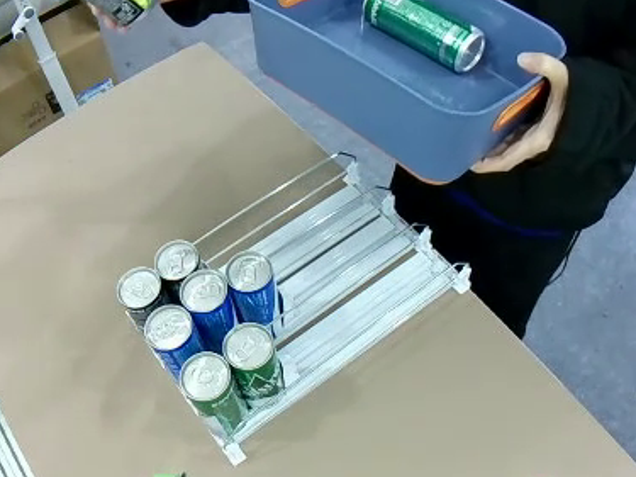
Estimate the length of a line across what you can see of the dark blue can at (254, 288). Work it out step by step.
Physical size ≈ 4.7 cm
Endpoints: (232, 293), (275, 285)
Apparent size = √((275 - 232)² + (293 - 285)²) = 44 px
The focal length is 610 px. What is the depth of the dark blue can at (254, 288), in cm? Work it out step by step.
Distance from the camera = focal length × physical size / apparent size = 610 × 4.7 / 44 = 65.2 cm
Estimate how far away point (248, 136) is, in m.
0.916
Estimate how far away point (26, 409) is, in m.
0.724
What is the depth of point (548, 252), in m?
0.934
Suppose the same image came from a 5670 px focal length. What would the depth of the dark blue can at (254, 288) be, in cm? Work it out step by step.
Distance from the camera = focal length × physical size / apparent size = 5670 × 4.7 / 44 = 605.7 cm
